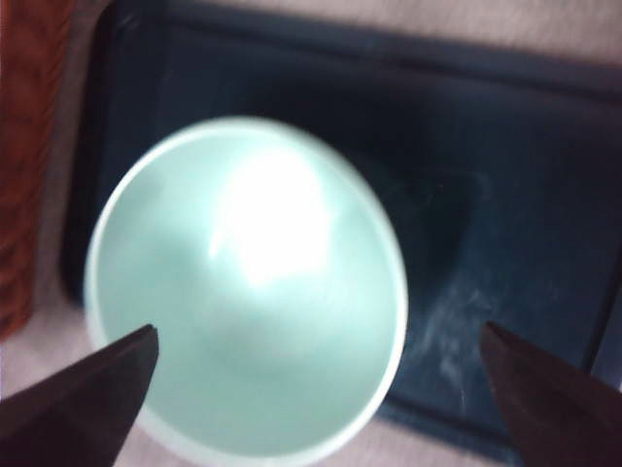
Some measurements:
How much do I need to move up or down, in my own frame, to center the gripper on the dark rectangular plate located at (x=505, y=196) (millimetres)? Answer in a sentence.

You need 21 mm up.

Is the teal bowl located at (x=244, y=291) less than 130 mm away from the gripper tips or not? Yes or no?

yes

left or right of the jaws: the dark rectangular plate located at (x=505, y=196)
Tell me briefly.

Looks like right.

Compute the distance along the gripper's forward axis from the finger tips to the dark rectangular plate located at (x=505, y=196). Use millimetres. Answer in a sentence.

The dark rectangular plate located at (x=505, y=196) is 68 mm ahead.

